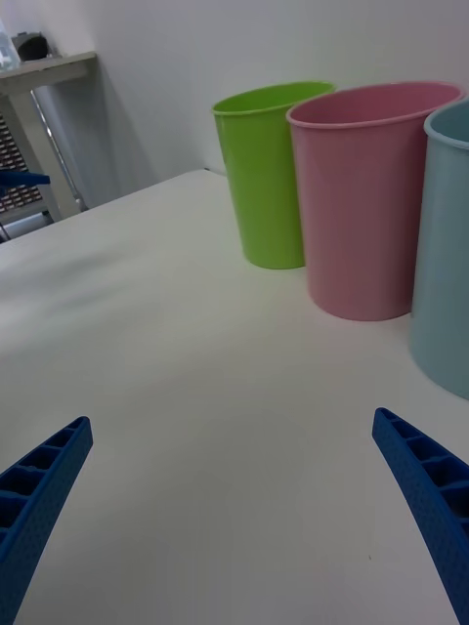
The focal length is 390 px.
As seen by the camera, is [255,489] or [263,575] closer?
[263,575]

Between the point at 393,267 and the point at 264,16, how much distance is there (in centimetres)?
51.7

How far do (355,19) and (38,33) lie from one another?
203.4 cm

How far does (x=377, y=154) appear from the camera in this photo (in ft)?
1.09

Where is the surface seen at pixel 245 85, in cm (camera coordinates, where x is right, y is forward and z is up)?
(3.0, 75.6, 45.7)

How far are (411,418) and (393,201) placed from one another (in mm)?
200

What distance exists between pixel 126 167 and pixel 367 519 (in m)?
1.75

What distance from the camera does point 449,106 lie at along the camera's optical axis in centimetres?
30.9

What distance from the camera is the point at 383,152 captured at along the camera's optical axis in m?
0.33

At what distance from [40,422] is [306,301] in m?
0.35

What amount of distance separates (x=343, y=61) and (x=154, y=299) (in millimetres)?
440

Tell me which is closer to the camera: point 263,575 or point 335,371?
point 263,575

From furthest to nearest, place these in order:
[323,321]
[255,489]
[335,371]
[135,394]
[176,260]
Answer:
1. [176,260]
2. [323,321]
3. [135,394]
4. [335,371]
5. [255,489]

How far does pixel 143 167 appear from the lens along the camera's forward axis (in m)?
1.52

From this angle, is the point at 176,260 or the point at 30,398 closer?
the point at 30,398

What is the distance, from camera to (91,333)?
0.54 meters

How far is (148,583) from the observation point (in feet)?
0.92

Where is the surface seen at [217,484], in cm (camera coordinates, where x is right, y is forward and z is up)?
(-1.1, 32.9, -14.6)

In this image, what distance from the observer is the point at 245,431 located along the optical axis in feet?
1.20

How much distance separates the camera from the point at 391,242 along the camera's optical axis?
0.39 m

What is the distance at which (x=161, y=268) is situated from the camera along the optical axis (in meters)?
0.65

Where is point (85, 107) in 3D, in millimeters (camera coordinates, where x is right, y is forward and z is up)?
(-702, 1840, 1006)

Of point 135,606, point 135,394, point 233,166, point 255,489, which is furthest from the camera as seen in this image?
point 233,166
